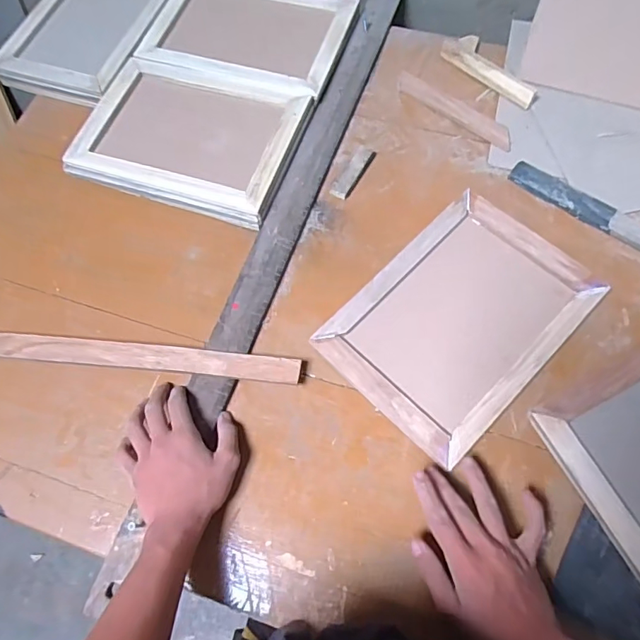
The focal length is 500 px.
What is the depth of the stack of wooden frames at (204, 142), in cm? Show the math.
Endpoints: (95, 106), (286, 165)
Real span ≈ 28.0 cm
Span in pixels = sqrt((286 - 95)^2 + (165 - 106)^2) = 200 px
Depth = focal length * real span / span in pixels = 500 * 28.0 / 200 = 70.0 cm
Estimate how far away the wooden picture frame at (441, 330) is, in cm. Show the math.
Endpoints: (534, 231), (377, 409)
Real span ≈ 28.0 cm
Span in pixels = sqrt((534 - 377)^2 + (409 - 231)^2) = 237 px
Depth = focal length * real span / span in pixels = 500 * 28.0 / 237 = 59.1 cm
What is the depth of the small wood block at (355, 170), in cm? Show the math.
Endpoints: (368, 148), (335, 197)
Real span ≈ 8.1 cm
Span in pixels = sqrt((368 - 335)^2 + (197 - 148)^2) = 59 px
Depth = focal length * real span / span in pixels = 500 * 8.1 / 59 = 68.6 cm
